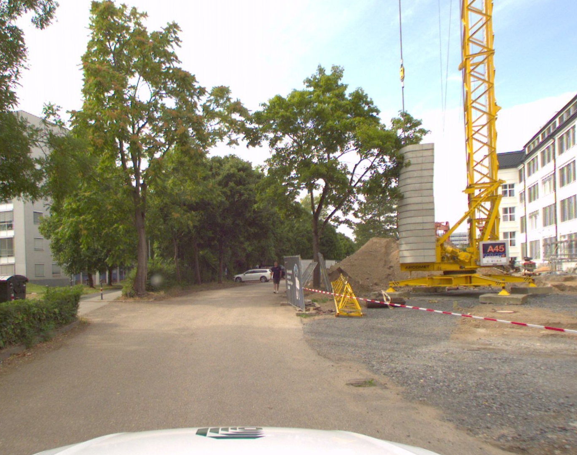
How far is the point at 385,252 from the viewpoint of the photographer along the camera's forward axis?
3372 centimetres

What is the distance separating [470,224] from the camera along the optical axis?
19.5 metres

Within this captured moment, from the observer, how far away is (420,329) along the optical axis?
10412 millimetres

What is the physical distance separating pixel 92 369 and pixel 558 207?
64786mm

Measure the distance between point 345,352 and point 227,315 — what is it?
6.45m

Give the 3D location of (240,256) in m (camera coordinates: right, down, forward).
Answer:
(-6.21, 3.69, 50.53)

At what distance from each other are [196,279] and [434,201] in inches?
854

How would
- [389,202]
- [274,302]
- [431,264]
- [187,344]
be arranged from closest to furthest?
[187,344] < [274,302] < [431,264] < [389,202]

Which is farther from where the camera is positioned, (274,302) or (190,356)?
(274,302)

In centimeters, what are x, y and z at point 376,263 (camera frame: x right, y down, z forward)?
(647, 282, 3244)

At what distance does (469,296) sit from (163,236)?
14.7 meters

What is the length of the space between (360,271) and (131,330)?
2351 cm

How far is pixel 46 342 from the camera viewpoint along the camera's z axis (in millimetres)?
7694

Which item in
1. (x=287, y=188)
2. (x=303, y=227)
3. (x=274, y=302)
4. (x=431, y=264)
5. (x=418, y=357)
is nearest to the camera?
(x=418, y=357)

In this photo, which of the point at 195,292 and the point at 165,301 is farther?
the point at 195,292

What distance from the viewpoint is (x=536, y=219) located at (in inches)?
2648

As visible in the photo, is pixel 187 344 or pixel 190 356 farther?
pixel 187 344

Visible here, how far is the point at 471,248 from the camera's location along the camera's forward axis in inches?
748

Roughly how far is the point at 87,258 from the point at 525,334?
99.3 feet

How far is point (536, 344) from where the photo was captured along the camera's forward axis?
8.94 meters

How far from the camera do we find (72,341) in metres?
7.91

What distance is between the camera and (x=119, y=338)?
853 centimetres

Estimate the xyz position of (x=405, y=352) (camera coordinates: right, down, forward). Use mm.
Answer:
(2122, 2338, 7853)
